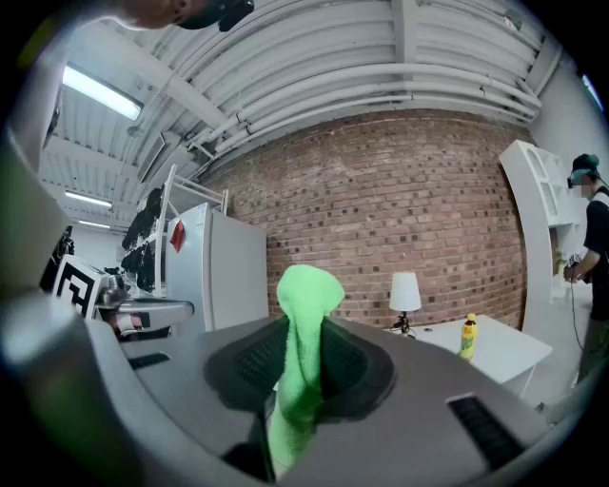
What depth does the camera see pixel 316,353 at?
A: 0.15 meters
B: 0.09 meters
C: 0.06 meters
B
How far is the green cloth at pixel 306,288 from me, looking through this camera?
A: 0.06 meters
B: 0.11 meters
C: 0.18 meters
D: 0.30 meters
B
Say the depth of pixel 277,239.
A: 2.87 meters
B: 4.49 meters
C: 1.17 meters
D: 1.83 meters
C
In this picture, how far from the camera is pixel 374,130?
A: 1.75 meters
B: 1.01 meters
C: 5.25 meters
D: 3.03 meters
B
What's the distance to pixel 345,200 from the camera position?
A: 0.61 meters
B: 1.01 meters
B
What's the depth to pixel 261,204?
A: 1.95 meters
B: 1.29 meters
B
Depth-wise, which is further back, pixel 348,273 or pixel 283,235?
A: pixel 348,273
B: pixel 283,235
B
